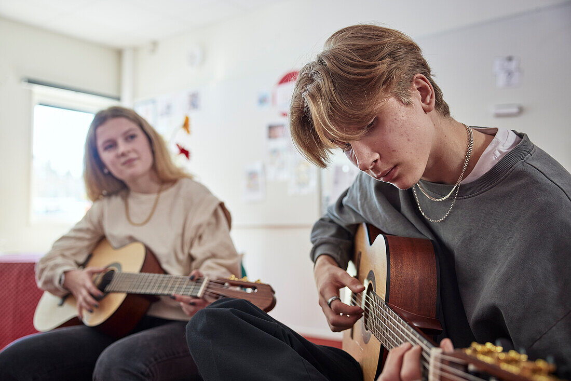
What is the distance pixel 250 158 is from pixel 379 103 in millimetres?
2634

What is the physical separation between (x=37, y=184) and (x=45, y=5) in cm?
139

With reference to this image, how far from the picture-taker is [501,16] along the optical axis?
2.41 metres

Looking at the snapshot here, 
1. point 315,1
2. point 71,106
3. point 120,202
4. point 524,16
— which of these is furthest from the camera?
point 71,106

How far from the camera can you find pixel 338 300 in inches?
40.9

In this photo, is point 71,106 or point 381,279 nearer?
point 381,279

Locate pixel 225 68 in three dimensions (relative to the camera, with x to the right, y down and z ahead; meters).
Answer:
(-0.48, -0.98, 3.61)

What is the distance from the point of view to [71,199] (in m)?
3.93

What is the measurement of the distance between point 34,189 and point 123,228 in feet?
8.07

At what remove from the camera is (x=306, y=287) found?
3059mm

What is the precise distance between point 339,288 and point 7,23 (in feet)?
12.1

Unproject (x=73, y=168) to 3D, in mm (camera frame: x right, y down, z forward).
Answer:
(-1852, -193, 3936)

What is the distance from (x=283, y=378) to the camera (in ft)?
2.42

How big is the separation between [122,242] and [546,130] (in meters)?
2.08

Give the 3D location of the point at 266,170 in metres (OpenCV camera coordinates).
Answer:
(-0.14, -0.15, 3.32)

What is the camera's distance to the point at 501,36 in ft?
7.91

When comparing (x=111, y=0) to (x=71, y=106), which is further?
(x=71, y=106)

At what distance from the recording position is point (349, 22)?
9.80ft

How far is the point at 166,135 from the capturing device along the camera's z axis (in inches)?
154

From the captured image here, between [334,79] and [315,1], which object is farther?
[315,1]

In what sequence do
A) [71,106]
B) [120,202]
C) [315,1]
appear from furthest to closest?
[71,106] → [315,1] → [120,202]

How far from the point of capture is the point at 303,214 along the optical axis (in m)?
3.10

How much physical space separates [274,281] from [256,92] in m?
1.41
